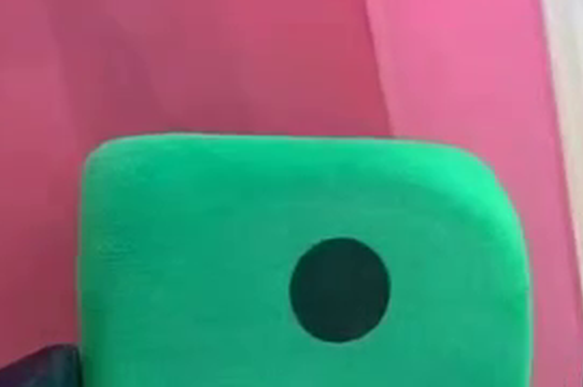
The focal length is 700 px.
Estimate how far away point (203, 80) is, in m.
0.188
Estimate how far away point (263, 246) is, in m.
0.104
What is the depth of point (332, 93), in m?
0.194
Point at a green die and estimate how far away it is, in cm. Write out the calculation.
Location: (304, 284)
Edge pixels: (84, 370), (528, 370)
Size in pixels = 528 - 84 = 444 px
Real size ≈ 7.1 cm
Distance = focal length * real size / size in pixels = 700 * 7.1 / 444 = 11.2 cm
